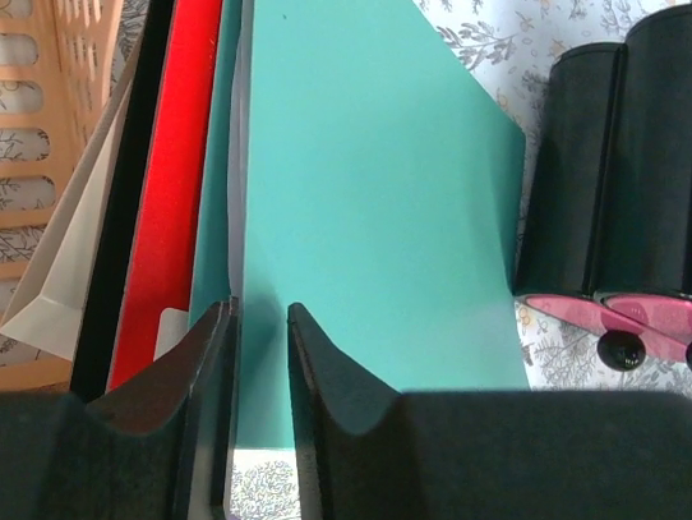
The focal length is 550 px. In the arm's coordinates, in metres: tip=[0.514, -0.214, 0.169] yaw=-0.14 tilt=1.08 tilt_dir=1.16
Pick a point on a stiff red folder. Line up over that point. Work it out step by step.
Stiff red folder: pixel (162, 257)
Going straight down, the gripper lands at: (247, 308)
Offset right in the image ≈ -0.023 m
Offset up in the image ≈ 0.015 m
Image right, in the arm's axes = (cos(yaw), sin(yaw)) = (cos(-0.14), sin(-0.14)) = (0.990, -0.140)
Image up, in the arm's axes = (-sin(yaw), cos(yaw)) = (0.140, 0.990)
Move = offset right × image right + offset up × image up = -0.023 × (0.990, -0.140) + 0.015 × (0.140, 0.990) = (-0.021, 0.018) m
New position = tip + move = (0.514, -0.214) + (-0.021, 0.018) = (0.493, -0.196) m
Length of the move = √((-0.021)² + 0.018²) = 0.028 m
Lined up already (within 0.02 m)? 0.028 ≥ 0.02, so no
